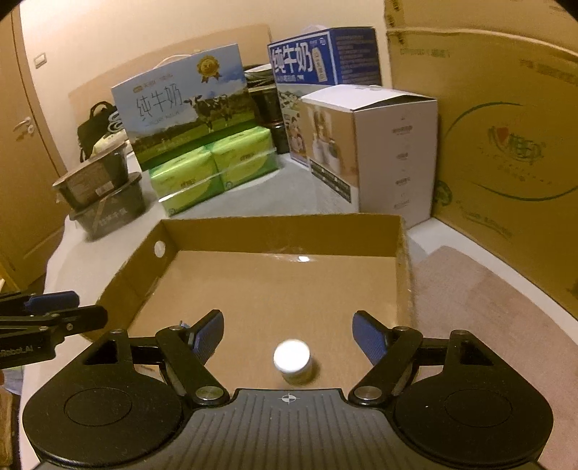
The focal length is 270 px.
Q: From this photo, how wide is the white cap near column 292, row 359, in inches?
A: 1.2 inches
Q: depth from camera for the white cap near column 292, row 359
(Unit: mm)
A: 210 millimeters
